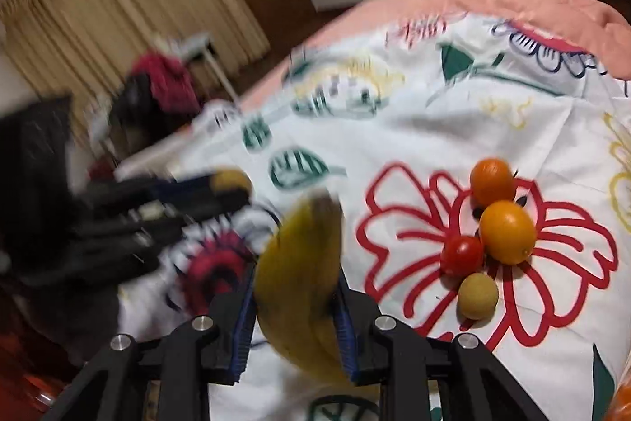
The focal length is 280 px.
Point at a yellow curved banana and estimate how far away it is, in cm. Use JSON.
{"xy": [299, 265], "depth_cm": 8.9}
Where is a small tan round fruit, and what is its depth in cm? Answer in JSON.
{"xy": [477, 297], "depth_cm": 12.7}
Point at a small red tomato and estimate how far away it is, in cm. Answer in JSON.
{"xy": [462, 255], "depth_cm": 14.7}
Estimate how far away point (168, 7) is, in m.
2.233
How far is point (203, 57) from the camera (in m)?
2.107
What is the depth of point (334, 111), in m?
0.286
